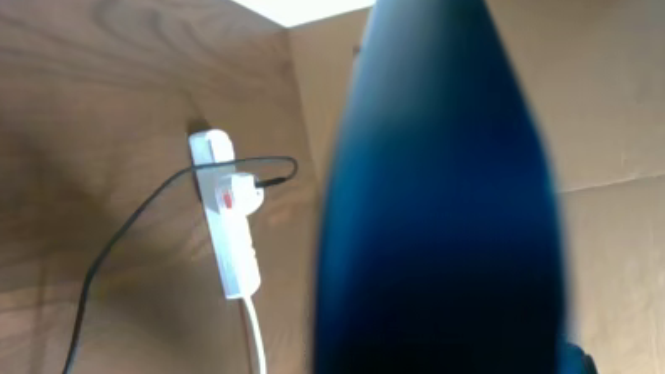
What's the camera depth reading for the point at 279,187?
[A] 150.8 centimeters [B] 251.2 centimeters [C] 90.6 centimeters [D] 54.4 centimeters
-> [C] 90.6 centimeters
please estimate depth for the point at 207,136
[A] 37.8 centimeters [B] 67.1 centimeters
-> [B] 67.1 centimeters
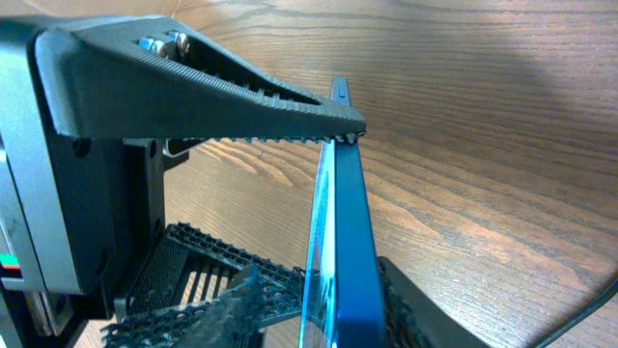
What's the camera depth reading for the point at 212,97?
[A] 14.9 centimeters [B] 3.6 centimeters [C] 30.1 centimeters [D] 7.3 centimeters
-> [D] 7.3 centimeters
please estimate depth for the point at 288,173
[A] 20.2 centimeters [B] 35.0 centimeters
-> [B] 35.0 centimeters
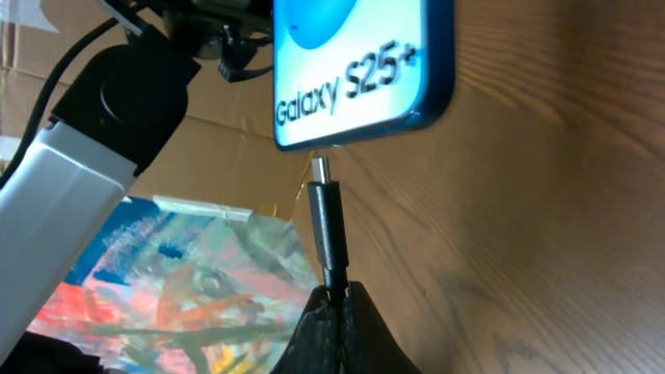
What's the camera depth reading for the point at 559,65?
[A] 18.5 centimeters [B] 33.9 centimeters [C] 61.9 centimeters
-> [B] 33.9 centimeters
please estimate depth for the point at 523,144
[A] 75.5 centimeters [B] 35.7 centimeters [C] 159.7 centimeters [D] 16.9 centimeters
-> [B] 35.7 centimeters
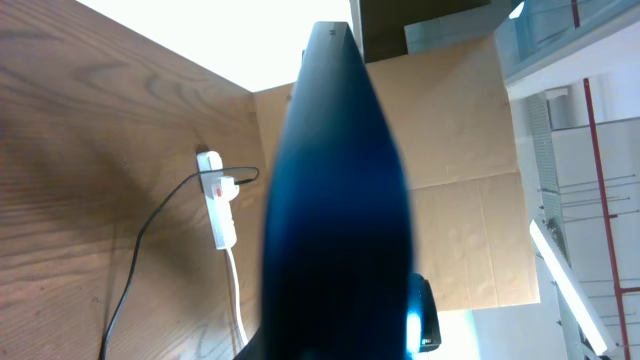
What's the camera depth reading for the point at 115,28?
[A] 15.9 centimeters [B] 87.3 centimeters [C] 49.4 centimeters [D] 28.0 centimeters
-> [C] 49.4 centimeters
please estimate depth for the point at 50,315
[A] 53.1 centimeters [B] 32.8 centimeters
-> [B] 32.8 centimeters
